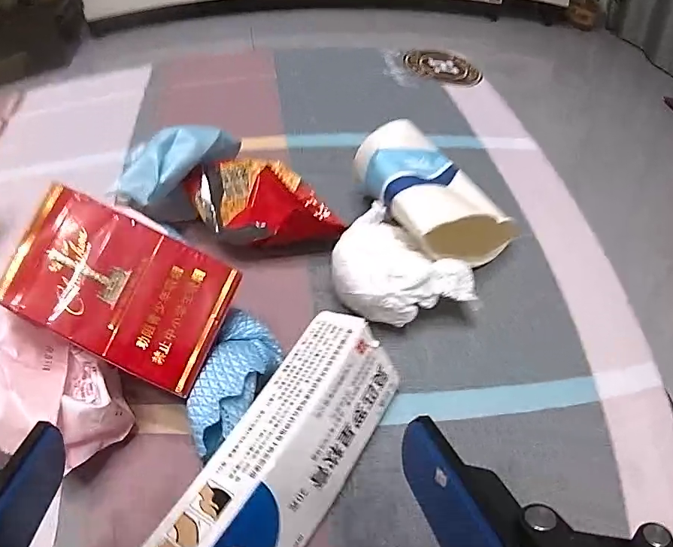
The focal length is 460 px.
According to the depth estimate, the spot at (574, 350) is 9.3 inches from the camera.
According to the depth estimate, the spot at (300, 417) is 6.5 inches from the camera.
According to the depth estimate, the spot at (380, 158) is 9.8 inches from the camera.
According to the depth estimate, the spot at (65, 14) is 49.8 inches from the camera.
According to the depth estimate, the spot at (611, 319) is 9.9 inches from the camera.
